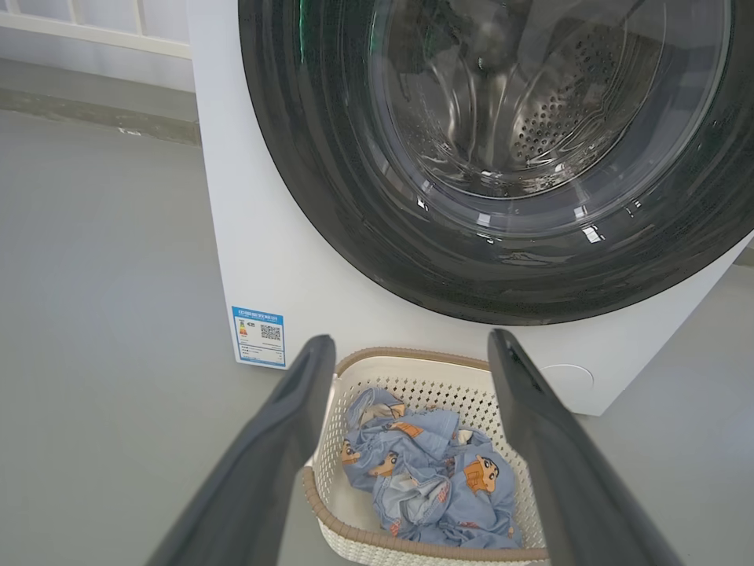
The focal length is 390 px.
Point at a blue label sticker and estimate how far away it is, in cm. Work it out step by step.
Position in the image: (257, 325)
Edges: (235, 338), (283, 335)
Apparent span = sqrt((283 - 235)^2 + (338 - 335)^2) = 48 px
Real span: about 6.7 cm
Depth = focal length * real span / apparent span = 390 * 6.7 / 48 = 54.4 cm
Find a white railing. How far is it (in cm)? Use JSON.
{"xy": [72, 28], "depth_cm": 93.8}
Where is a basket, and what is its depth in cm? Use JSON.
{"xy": [435, 380], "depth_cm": 50.4}
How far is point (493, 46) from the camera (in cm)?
34.7
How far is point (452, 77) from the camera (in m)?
0.362
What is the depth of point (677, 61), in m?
0.321
